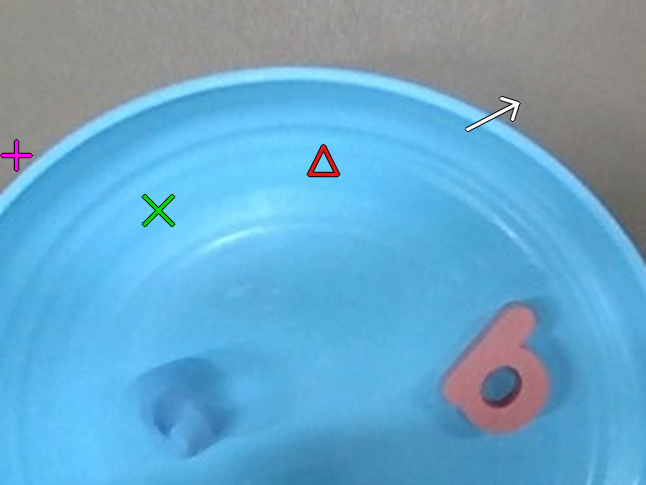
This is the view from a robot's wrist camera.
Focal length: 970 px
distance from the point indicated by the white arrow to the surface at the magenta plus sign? 13.3 cm
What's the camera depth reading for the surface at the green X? 25.3 cm
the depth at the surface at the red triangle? 24.8 cm
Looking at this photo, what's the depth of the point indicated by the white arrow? 25.2 cm
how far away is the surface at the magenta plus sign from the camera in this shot 25.9 cm
